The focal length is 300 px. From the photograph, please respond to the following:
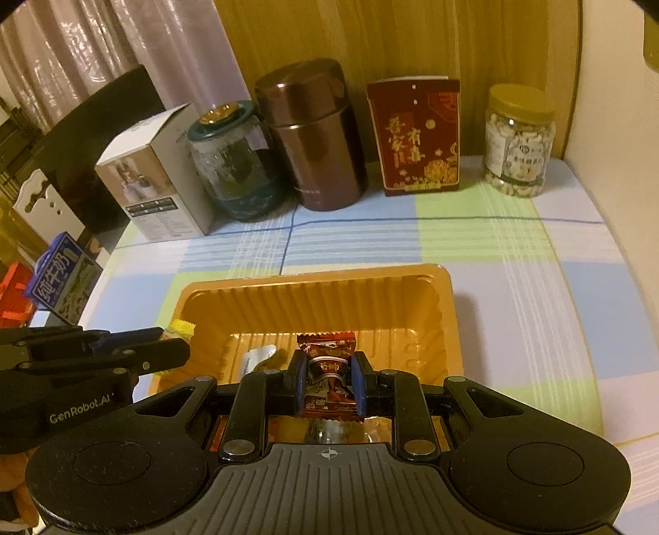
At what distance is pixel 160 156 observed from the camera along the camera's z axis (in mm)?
335

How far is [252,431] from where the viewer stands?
2.45 inches

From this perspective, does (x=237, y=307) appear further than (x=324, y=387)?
Yes

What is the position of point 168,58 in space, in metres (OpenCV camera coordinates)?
(-0.706, -0.993, 0.944)

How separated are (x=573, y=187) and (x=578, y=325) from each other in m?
0.246

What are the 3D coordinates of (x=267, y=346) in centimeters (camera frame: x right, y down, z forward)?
(-6.2, 6.3, 30.2)

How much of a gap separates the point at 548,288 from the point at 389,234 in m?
0.203

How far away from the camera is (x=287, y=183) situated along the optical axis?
0.427m

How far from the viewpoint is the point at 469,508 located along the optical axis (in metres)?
0.038

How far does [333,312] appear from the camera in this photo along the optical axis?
0.295 m

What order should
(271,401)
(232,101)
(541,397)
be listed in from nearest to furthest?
(271,401)
(541,397)
(232,101)

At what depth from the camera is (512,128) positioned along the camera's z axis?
0.960ft

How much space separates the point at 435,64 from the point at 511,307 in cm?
32.4

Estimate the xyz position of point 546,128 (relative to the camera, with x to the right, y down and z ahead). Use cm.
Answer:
(27.1, -19.4, 27.5)

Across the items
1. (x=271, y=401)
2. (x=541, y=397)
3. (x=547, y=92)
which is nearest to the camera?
(x=271, y=401)

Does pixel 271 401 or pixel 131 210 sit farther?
pixel 131 210

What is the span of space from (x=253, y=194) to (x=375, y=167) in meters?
0.189

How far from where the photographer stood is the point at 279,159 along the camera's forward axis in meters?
0.391

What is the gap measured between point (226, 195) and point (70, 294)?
0.687 m

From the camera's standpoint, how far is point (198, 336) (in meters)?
0.307

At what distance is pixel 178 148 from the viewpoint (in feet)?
1.203

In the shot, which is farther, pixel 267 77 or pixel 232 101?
pixel 232 101

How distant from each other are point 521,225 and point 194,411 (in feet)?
1.305
